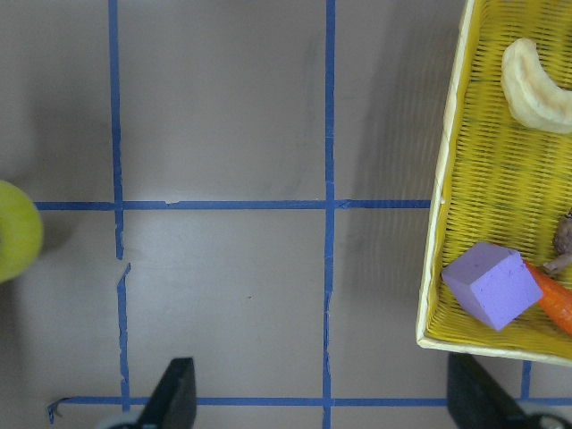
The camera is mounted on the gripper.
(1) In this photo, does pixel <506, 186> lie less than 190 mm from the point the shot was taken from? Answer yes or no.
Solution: no
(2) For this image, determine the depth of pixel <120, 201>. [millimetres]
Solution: 479 mm
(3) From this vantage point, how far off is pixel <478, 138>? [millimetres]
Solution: 460 mm
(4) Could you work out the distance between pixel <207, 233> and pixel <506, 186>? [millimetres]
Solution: 342 mm
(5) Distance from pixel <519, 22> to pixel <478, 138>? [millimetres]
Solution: 131 mm
